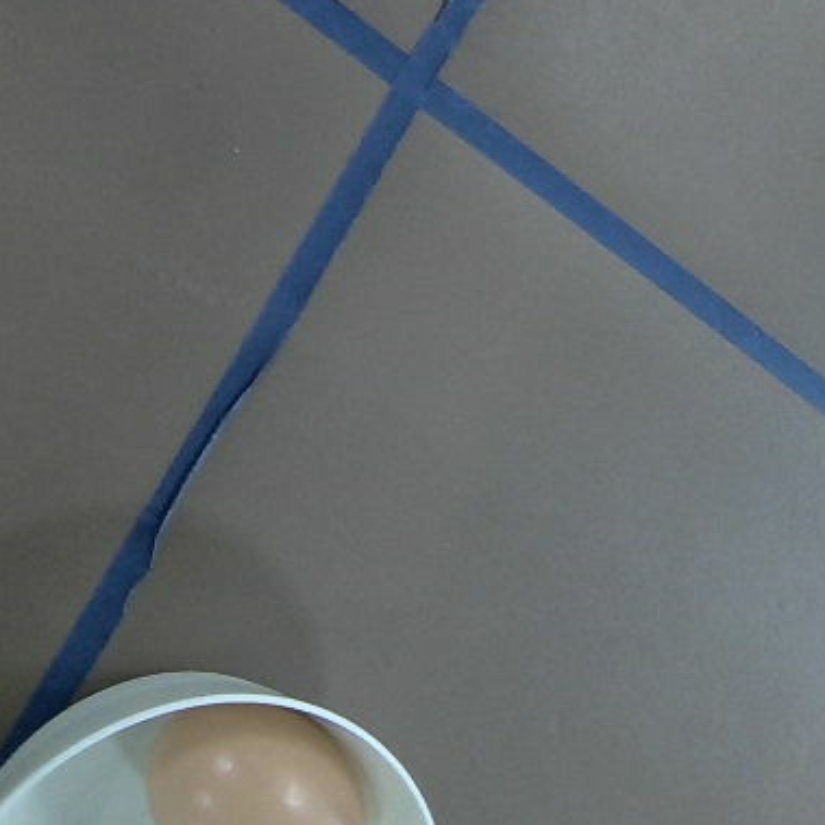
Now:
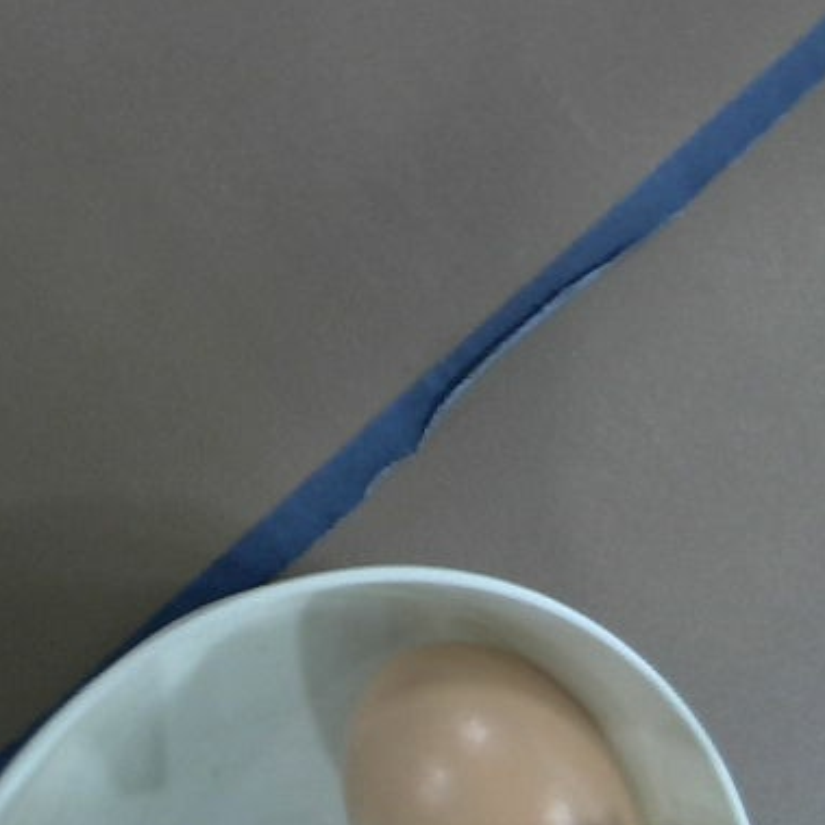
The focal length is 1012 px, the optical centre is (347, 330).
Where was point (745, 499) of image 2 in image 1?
[403, 503]
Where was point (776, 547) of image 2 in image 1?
[434, 526]
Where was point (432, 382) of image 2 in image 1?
[146, 519]
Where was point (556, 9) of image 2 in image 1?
[151, 214]
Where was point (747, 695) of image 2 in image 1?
[441, 628]
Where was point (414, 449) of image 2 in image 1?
[149, 569]
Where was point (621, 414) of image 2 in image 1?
[293, 484]
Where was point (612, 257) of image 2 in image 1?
[252, 380]
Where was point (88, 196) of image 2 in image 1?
out of view
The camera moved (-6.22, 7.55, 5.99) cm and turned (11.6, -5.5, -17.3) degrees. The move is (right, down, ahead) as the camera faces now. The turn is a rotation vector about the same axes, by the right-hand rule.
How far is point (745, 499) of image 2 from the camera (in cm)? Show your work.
Match in image 1: (403, 503)
Lens distortion: small
Corrected for the turn = (403, 503) rotated by (-11.6, 5.5, 17.3) degrees = (416, 749)
Shift in x = 416 - 745 = -329 px
Pixels from centre = 416 - 347 = 69 px
Depth = (focal length * move right - pixels from centre * move ahead) / shift = (1012 * (-6.22) - 69 * 5.99) / (-329) = (-6294.64 - 413.31) / (-329) = -6707.95 / (-329) = 20.4 cm
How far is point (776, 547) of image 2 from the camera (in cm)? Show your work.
Match in image 1: (434, 526)
Lens distortion: small
Corrected for the turn = (434, 526) rotated by (-11.6, 5.5, 17.3) degrees = (441, 785)
Shift in x = 441 - 776 = -335 px
Pixels from centre = 441 - 347 = 94 px
Depth = (focal length * move right - pixels from centre * move ahead) / shift = (1012 * (-6.22) - 94 * 5.99) / (-335) = (-6294.64 - 563.06) / (-335) = -6857.7 / (-335) = 20.5 cm
